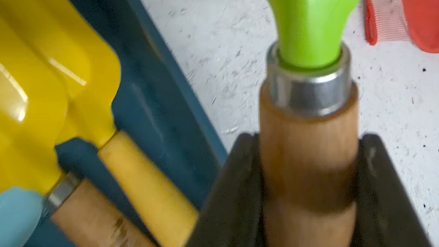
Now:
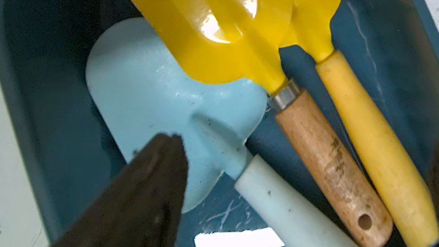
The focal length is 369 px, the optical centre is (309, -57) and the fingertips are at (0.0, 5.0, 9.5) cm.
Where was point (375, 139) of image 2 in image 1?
[160, 205]
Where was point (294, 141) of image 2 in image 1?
[73, 236]
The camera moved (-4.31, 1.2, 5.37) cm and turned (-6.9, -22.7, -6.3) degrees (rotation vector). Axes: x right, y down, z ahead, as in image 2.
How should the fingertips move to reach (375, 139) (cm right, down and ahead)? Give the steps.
Match in image 1: (160, 205)
Lens distortion: small
Without the rotation = (160, 205) rotated by (6.9, 22.7, 6.3) degrees = (297, 118)
Parallax in x = 297 - 375 = -78 px
Pixels from centre = 297 - 309 = -12 px
Depth = (focal length * move right - pixels from centre * move ahead) / parallax = (369 * (-4.31) - (-12) * 5.37) / (-78) = (-1590.39 - (-64.44)) / (-78) = -1525.95 / (-78) = 19.6 cm
Right of the camera: about 3.5 cm
Down from the camera: about 9.7 cm
Offset = (right, down, depth) - fingertips = (3.5, 9.7, 19.6) - (0.0, 5.0, 9.5) = (3.5, 4.7, 10.1) cm
Would closing now pinch that exact spot? no
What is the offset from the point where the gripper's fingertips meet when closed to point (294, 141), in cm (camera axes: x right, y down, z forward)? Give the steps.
Match in image 1: (73, 236)
Lens distortion: small
Without the rotation = (73, 236) rotated by (6.9, 22.7, 6.3) degrees = (233, 119)
Parallax in x = 233 - 294 = -61 px
Pixels from centre = 233 - 309 = -76 px
Depth = (focal length * move right - pixels from centre * move ahead) / parallax = (369 * (-4.31) - (-76) * 5.37) / (-61) = (-1590.39 - (-408.12)) / (-61) = -1182.27 / (-61) = 19.4 cm
Right of the camera: about -0.8 cm
Down from the camera: about 9.8 cm
Offset = (right, down, depth) - fingertips = (-0.8, 9.8, 19.4) - (0.0, 5.0, 9.5) = (-0.8, 4.8, 9.9) cm
Would closing now pinch that exact spot? no
